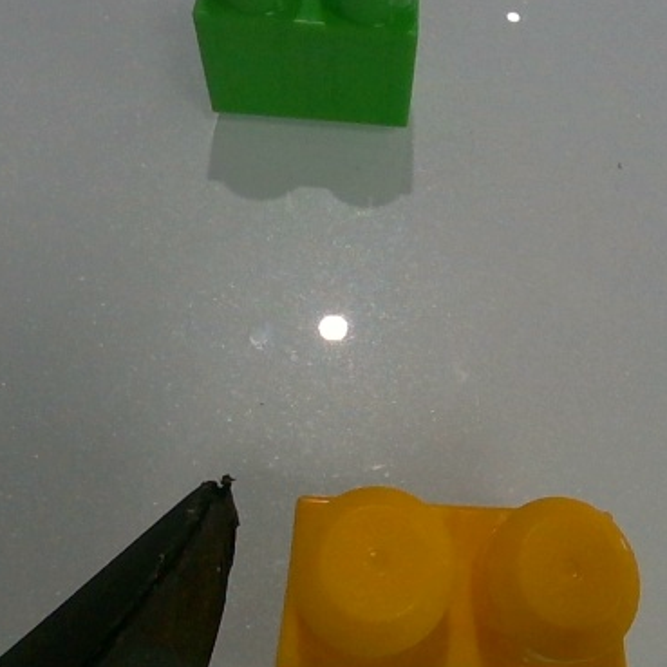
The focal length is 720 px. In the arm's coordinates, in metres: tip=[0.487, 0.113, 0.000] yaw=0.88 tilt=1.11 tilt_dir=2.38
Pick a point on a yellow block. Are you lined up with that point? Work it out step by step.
Yellow block: pixel (403, 588)
Where the gripper would land if lowered straight down: (463, 535)
Gap right in the image ≈ -0.010 m
Gap up in the image ≈ -0.011 m
Image right, in the arm's axes = (cos(yaw), sin(yaw)) = (cos(0.88), sin(0.88)) = (0.637, 0.771)
Image up, in the arm's axes = (-sin(yaw), cos(yaw)) = (-0.771, 0.637)
Move = gap right * image right + gap up * image up = -0.010 * (0.637, 0.771) + (-0.011) * (-0.771, 0.637) = (0.002, -0.015) m
Target = tip + move = (0.487, 0.113) + (0.002, -0.015) = (0.489, 0.098) m
Length of the move = sqrt(0.002^2 + (-0.015)^2) = 0.015 m
Lined up (within 0.02 m)? 0.015 < 0.02, so yes
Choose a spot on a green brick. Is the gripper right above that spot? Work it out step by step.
Green brick: pixel (304, 37)
Where the gripper would land if lowered straight down: (463, 535)
Gap right in the image ≈ -0.043 m
Gap up in the image ≈ 0.142 m
Image right, in the arm's axes = (cos(yaw), sin(yaw)) = (cos(0.88), sin(0.88)) = (0.637, 0.771)
Image up, in the arm's axes = (-sin(yaw), cos(yaw)) = (-0.771, 0.637)
Move = gap right * image right + gap up * image up = -0.043 * (0.637, 0.771) + 0.142 * (-0.771, 0.637) = (-0.137, 0.057) m
Target = tip + move = (0.487, 0.113) + (-0.137, 0.057) = (0.350, 0.170) m
Length of the move = sqrt((-0.137)^2 + 0.057^2) = 0.148 m
Lined up (within 0.02 m)? 0.148 >= 0.02, so no
